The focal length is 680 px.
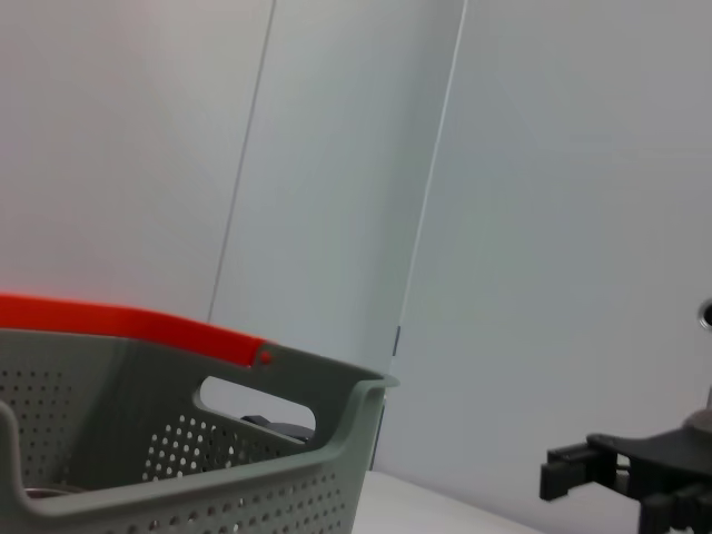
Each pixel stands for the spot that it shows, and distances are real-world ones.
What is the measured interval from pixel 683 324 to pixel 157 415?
0.619m

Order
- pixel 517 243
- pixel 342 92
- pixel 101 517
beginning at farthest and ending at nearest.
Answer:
pixel 517 243
pixel 342 92
pixel 101 517

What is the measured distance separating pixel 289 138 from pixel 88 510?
518 millimetres

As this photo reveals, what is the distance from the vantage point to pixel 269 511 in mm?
320

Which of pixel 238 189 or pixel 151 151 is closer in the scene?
pixel 151 151

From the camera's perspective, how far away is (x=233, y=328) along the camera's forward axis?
2.178 ft

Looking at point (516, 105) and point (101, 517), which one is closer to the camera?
point (101, 517)

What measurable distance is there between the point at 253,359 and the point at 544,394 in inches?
19.52

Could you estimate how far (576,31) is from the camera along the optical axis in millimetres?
912

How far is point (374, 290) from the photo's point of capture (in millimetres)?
895

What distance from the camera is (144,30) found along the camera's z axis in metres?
0.525

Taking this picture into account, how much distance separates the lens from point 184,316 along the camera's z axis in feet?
1.989

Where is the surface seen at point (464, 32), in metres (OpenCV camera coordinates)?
(0.167, -0.345, 0.983)

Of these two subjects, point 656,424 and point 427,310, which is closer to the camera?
point 656,424

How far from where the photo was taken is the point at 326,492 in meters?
0.367

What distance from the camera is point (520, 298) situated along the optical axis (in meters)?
0.900

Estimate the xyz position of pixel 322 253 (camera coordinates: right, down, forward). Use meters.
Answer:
(-0.031, -0.021, 0.779)

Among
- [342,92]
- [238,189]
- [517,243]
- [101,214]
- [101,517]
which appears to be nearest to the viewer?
[101,517]

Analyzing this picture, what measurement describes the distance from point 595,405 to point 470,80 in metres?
0.475

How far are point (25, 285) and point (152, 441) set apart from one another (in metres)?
0.151

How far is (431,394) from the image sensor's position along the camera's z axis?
935 millimetres

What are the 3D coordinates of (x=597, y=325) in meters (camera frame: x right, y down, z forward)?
(0.312, 0.067, 0.854)

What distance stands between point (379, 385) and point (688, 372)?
566 millimetres
